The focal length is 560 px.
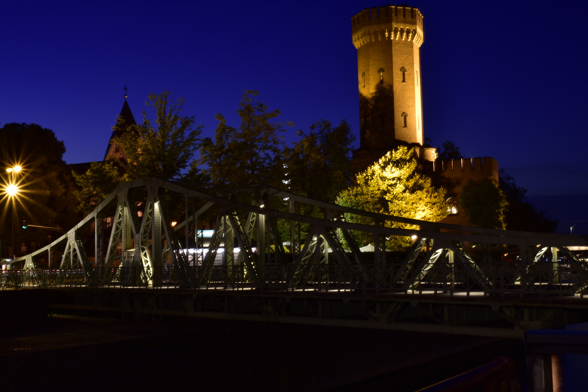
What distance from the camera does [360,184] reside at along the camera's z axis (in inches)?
1654

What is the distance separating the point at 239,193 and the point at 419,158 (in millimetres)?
32411

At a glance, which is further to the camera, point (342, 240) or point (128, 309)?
point (342, 240)

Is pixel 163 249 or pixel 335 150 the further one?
pixel 335 150

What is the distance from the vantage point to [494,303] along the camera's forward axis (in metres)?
13.9

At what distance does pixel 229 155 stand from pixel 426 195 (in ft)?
50.7

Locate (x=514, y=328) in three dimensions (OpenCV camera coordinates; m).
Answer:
(5.45, 3.27, 13.91)

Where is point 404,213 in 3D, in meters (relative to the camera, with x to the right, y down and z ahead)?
(7.76, 1.21, 39.50)

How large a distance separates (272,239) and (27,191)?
1901 centimetres

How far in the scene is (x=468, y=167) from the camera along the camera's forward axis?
53.7m

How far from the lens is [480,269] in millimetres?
16562

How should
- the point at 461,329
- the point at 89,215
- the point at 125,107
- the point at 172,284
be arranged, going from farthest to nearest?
1. the point at 125,107
2. the point at 89,215
3. the point at 172,284
4. the point at 461,329

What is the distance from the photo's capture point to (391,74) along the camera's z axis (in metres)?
55.7

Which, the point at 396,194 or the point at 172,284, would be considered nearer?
the point at 172,284

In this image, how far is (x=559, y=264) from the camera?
1495cm

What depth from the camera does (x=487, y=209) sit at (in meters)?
47.8

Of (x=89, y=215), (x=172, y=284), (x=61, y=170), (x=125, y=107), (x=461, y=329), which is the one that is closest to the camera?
(x=461, y=329)

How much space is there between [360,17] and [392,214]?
2735 centimetres

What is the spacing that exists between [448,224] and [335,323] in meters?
5.82

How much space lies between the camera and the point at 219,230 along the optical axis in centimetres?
2514

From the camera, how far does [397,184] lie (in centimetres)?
4112

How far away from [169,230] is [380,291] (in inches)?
398

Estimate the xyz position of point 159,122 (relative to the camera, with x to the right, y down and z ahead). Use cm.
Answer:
(-790, -432, 3306)
